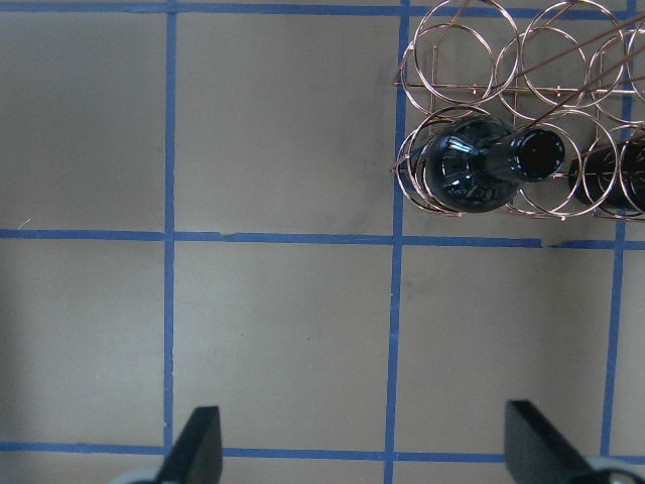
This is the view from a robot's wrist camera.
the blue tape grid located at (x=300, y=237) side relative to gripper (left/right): left
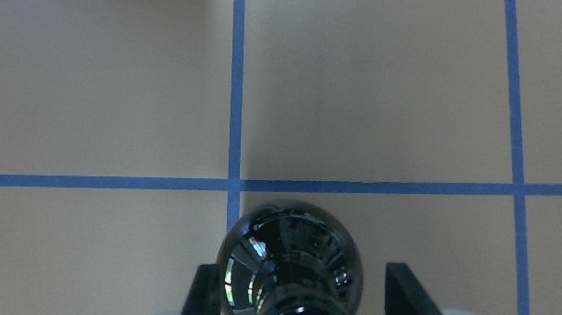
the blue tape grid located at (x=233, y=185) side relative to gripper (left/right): left
